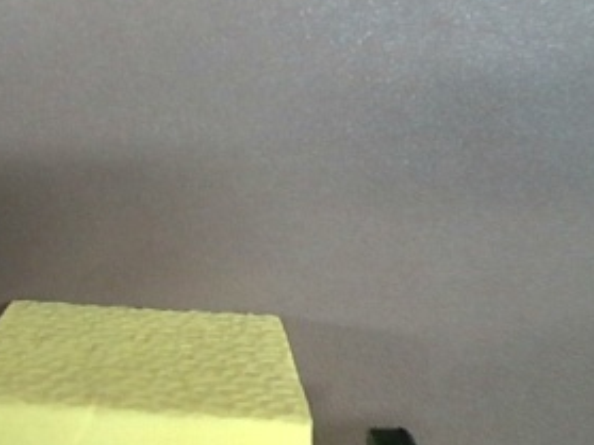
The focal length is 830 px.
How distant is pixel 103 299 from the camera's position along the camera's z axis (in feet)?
0.597

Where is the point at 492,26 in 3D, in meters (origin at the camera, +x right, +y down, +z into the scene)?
(0.042, -0.043, 0.184)

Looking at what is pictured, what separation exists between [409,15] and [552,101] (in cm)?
3.7

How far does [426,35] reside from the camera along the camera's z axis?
182 mm

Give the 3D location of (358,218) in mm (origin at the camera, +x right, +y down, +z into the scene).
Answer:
(13, -1, 187)

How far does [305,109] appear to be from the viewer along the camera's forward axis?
181mm

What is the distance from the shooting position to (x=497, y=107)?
0.613 feet

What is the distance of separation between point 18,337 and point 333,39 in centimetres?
9.1

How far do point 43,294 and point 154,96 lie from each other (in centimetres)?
5.0

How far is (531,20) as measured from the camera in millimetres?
185

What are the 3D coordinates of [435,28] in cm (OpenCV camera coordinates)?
(3.0, -4.3, 18.2)

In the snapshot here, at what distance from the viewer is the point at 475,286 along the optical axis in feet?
0.631

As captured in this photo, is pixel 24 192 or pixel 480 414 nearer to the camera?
pixel 24 192

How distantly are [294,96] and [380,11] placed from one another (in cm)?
2.6

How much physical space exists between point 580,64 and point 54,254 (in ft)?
0.403

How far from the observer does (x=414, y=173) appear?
187 mm

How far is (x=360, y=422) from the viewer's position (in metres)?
0.194

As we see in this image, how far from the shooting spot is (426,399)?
195mm

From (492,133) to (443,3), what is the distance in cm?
3.0
